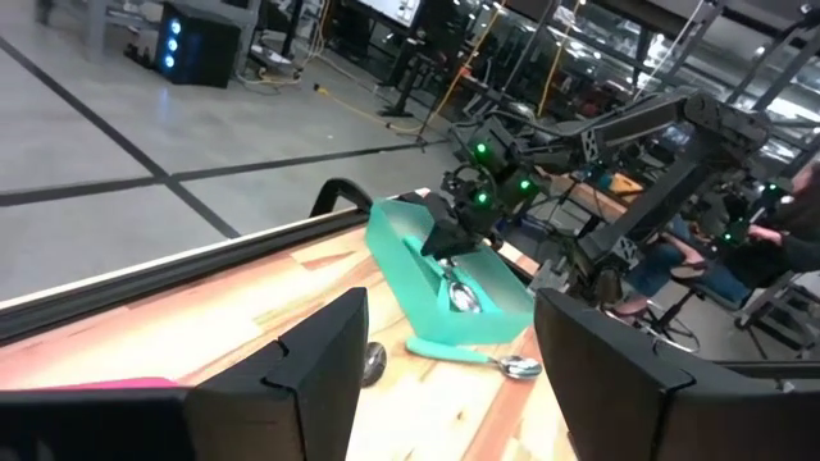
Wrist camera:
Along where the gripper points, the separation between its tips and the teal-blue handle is 32.6 centimetres.
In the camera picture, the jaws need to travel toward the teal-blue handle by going down.
